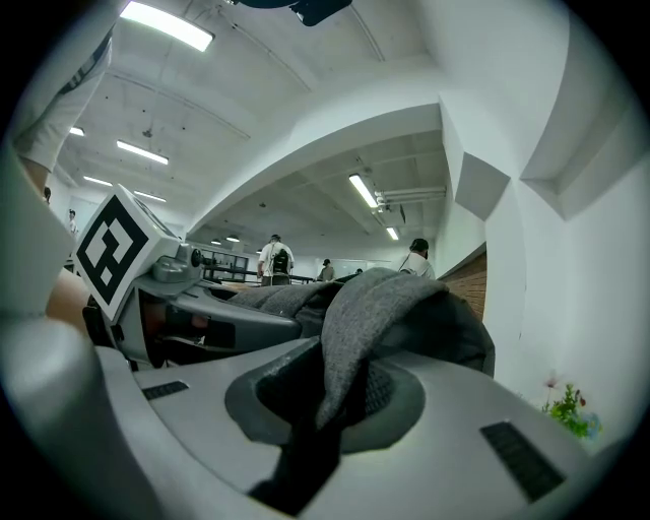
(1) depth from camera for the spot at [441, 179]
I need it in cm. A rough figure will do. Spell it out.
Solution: Two hundred thirty-six centimetres
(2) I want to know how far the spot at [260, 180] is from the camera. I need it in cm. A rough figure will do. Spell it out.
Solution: One hundred seventy-six centimetres
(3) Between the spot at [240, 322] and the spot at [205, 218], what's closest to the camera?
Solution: The spot at [240, 322]
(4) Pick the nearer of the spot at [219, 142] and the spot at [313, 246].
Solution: The spot at [219, 142]
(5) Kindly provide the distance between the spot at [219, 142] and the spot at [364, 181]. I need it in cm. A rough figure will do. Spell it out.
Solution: Three hundred thirty centimetres
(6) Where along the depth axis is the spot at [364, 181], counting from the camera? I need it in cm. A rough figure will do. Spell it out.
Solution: Two hundred seventy-seven centimetres
